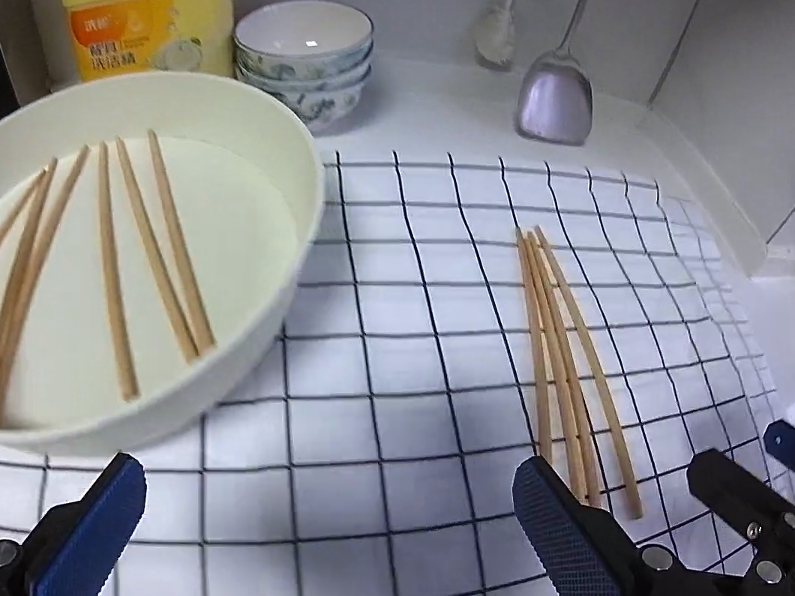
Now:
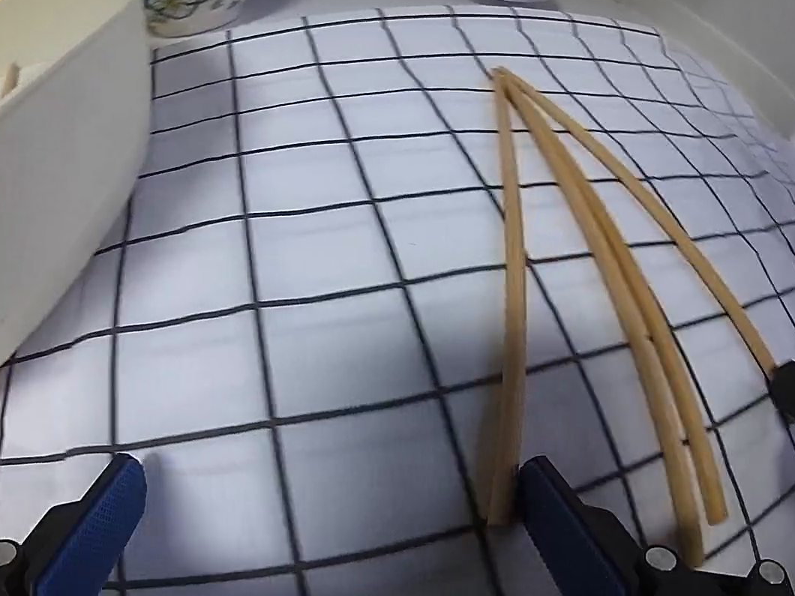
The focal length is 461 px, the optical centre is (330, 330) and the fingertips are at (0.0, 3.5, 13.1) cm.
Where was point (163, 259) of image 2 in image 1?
[310, 356]
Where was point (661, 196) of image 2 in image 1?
[614, 341]
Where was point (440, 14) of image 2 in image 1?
[493, 166]
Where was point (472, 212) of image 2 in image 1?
[493, 349]
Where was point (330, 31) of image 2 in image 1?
[413, 172]
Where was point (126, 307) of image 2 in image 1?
[290, 384]
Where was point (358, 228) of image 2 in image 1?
[426, 352]
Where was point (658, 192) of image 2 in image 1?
[612, 338]
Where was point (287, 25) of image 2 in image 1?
[382, 159]
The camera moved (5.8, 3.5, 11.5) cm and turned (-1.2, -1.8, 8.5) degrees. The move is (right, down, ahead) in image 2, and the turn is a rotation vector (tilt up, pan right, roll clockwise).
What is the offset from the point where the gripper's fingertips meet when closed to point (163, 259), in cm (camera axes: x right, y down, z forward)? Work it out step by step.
Same point in image 1: (310, 356)
Lens distortion: small
With the camera's turn undone = (310, 356) rotated by (1.2, 1.8, -8.5) degrees = (328, 348)
Disparity in x = 328 - 163 = 165 px
Pixels from centre = 328 - 330 = -2 px
Depth = (focal length * move right - pixels from centre * move ahead) / disparity = (461 * 5.8 - (-2) * 11.5) / 165 = (2673.8 - (-23)) / 165 = 2696.8 / 165 = 16.3 cm
Right of the camera ~ -6.3 cm
Down from the camera ~ -2.7 cm
From the fingertips = (right, down, depth) - fingertips = (-6.3, -2.7, 16.3) - (0.0, 3.5, 13.1) = (-6.3, -6.2, 3.2) cm
Would the fingertips close on that exact spot? no
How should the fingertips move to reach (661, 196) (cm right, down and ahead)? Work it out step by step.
Same point in image 1: (614, 341)
Lens distortion: too large to triangulate
Depth ~ 17.3 cm
Right of the camera ~ 16.0 cm
Down from the camera ~ -6.4 cm
From the fingertips = (right, down, depth) - fingertips = (16.0, -6.4, 17.3) - (0.0, 3.5, 13.1) = (16.0, -9.9, 4.2) cm
Would the fingertips close on that exact spot? no
